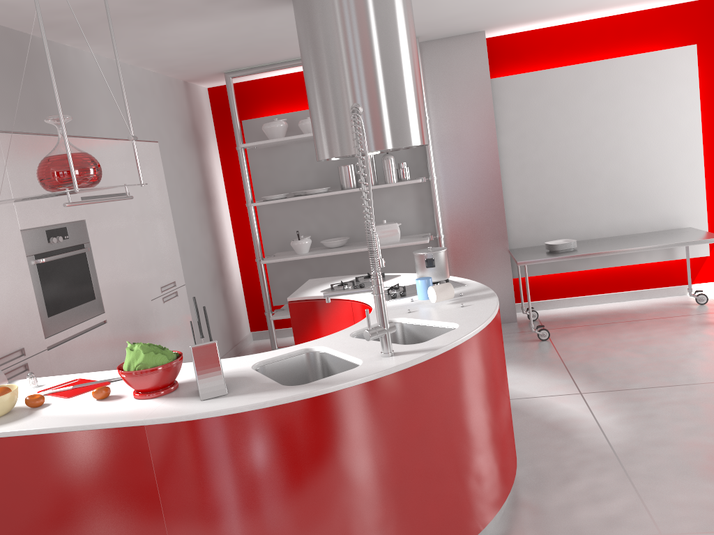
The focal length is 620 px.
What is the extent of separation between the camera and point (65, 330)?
11.6 feet

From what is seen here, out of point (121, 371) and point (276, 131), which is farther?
point (276, 131)

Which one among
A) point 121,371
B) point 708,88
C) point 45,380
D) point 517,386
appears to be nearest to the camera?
point 121,371

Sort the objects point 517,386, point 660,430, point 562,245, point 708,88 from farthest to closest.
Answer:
point 708,88 > point 562,245 > point 517,386 > point 660,430

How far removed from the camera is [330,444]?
80.1 inches

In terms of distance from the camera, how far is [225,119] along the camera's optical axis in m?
6.14

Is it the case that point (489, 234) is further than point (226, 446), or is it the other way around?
point (489, 234)

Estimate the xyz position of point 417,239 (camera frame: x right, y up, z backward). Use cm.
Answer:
(52, 24, -529)

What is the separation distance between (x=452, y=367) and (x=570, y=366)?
239cm

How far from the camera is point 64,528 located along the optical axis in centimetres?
208

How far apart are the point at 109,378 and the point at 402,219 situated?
366cm

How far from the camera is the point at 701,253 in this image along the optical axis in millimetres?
5427

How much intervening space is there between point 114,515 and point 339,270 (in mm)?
4012

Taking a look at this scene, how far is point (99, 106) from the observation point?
415 centimetres

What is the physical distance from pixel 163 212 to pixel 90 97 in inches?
42.9

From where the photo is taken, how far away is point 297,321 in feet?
12.2

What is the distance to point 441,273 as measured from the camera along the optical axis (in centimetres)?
331

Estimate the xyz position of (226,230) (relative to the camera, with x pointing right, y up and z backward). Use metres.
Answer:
(-1.30, 0.37, -6.17)

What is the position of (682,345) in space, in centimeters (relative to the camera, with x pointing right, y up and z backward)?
(235, -56, -446)

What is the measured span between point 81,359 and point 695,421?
3.44 meters

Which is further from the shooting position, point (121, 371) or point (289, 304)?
point (289, 304)

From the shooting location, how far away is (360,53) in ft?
10.2

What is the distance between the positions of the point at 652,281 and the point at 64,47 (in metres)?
5.22
